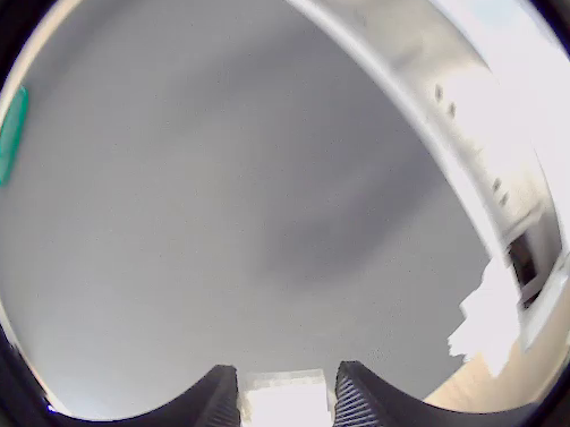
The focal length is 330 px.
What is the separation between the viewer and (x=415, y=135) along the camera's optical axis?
122 millimetres

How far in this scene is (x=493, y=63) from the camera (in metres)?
0.133

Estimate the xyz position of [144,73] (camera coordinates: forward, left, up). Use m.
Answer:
(0.118, 0.066, 0.064)

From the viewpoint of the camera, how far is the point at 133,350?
12.6 centimetres

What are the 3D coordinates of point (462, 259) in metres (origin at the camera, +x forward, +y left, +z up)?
(0.127, -0.083, -0.022)

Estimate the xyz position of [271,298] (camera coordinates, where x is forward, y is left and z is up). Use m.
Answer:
(0.126, 0.006, -0.034)

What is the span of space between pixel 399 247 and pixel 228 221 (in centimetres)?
7.0

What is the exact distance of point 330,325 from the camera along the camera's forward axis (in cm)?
12.7

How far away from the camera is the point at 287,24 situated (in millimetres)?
118

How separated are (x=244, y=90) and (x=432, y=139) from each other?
0.082 metres

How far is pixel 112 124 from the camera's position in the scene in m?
0.119

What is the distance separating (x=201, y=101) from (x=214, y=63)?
1.8 centimetres

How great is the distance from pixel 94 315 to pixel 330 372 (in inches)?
4.83

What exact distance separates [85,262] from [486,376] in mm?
251

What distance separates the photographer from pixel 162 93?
119 millimetres

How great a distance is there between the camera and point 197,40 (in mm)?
118

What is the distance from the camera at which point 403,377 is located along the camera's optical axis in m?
0.130

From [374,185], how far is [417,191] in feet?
0.065
